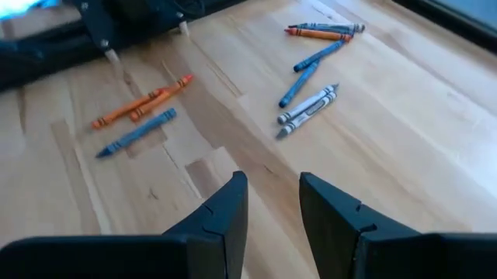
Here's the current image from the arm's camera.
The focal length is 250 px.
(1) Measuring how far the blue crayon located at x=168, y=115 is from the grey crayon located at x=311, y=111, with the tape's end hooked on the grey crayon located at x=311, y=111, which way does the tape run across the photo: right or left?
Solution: left
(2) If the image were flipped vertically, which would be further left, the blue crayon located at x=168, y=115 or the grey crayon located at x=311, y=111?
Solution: the blue crayon
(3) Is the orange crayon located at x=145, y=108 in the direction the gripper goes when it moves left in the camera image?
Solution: yes
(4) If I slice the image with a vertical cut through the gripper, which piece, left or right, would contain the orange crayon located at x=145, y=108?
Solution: left
